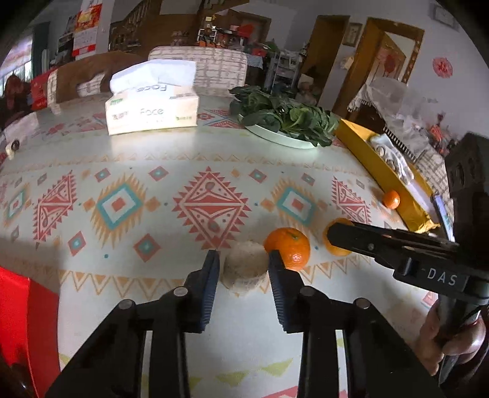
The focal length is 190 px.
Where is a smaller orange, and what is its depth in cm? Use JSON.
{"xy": [292, 245], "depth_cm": 12.6}
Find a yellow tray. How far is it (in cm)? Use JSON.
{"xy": [352, 134], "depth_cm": 33.9}
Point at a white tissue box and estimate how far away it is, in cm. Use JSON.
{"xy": [160, 105], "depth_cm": 21.3}
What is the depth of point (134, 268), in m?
0.12
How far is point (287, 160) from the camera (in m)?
0.25
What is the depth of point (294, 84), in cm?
307.5
